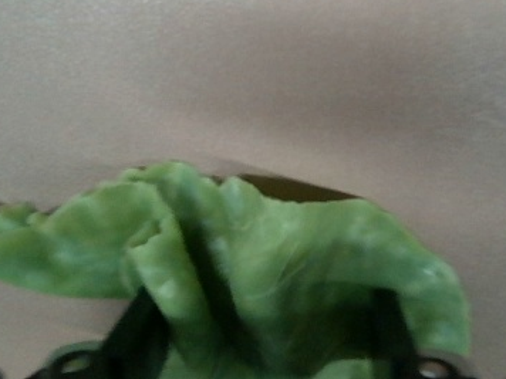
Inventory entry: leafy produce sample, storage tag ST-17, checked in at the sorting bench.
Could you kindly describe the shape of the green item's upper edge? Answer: Its upper edge is wavy and irregular.
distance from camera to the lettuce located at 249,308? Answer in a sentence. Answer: That's 13.1 cm.
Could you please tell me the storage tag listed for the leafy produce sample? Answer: The storage tag listed is ST-17.
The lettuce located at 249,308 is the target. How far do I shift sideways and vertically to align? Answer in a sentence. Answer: The offset is 0.2 cm left and 2.1 cm up.
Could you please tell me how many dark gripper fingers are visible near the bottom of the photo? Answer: Two dark gripper fingers are visible.
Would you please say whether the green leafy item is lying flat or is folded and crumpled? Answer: It is folded and crumpled.
